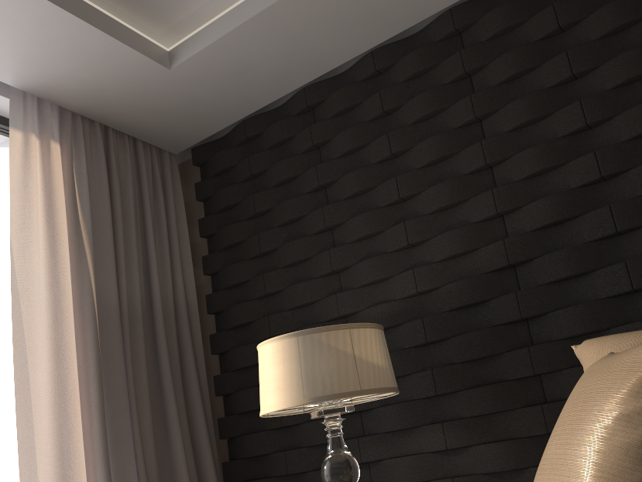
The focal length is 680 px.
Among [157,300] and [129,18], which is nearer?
[129,18]

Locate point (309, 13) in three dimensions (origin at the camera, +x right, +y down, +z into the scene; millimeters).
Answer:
(-43, -892, 2681)

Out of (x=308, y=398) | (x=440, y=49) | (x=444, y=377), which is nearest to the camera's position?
(x=308, y=398)

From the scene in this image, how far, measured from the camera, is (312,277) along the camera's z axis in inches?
120

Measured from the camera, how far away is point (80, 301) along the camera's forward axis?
2.88 m

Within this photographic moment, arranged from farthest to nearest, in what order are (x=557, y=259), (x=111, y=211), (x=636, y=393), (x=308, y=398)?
(x=111, y=211)
(x=557, y=259)
(x=308, y=398)
(x=636, y=393)

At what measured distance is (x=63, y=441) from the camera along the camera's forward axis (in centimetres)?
265

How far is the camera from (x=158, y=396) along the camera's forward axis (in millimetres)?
3142

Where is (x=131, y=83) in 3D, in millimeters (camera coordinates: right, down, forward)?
(-810, -678, 3011)

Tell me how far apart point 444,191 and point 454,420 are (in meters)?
0.87

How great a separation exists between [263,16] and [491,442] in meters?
1.82

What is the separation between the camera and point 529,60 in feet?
8.15

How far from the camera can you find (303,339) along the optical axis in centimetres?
213

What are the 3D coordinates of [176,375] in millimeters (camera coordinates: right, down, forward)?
(-662, 622, 3236)

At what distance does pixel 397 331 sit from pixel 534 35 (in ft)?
4.14

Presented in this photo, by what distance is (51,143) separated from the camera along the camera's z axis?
3.00 m

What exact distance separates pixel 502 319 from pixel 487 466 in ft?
1.71

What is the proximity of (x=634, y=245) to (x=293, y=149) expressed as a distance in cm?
164

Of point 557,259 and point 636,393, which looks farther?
point 557,259

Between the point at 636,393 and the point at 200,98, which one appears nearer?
the point at 636,393

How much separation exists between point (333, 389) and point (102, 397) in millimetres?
1151

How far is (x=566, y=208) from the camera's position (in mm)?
2316

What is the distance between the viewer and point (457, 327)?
2555 millimetres
